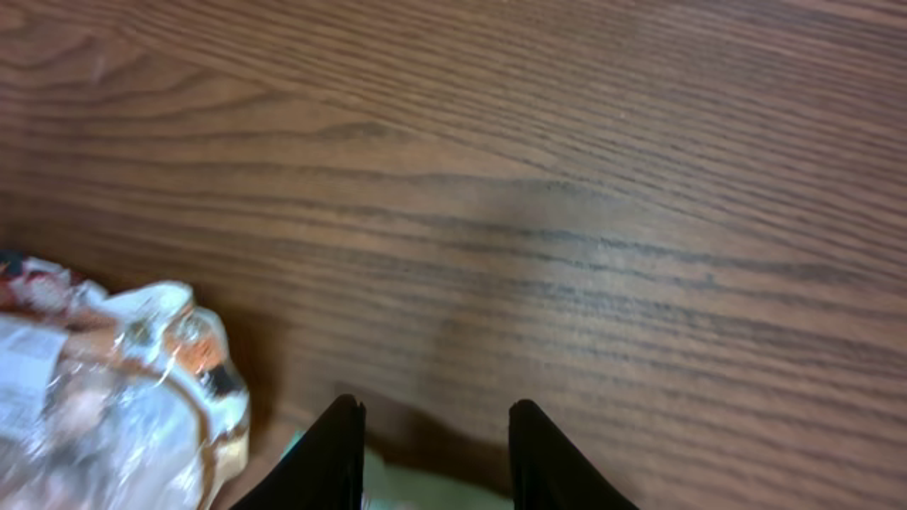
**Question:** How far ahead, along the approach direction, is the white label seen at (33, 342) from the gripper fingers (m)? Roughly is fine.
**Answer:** I'd say 0.06 meters.

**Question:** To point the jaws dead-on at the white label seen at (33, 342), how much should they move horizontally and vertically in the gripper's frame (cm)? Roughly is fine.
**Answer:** It's 15 centimeters left and 3 centimeters down.

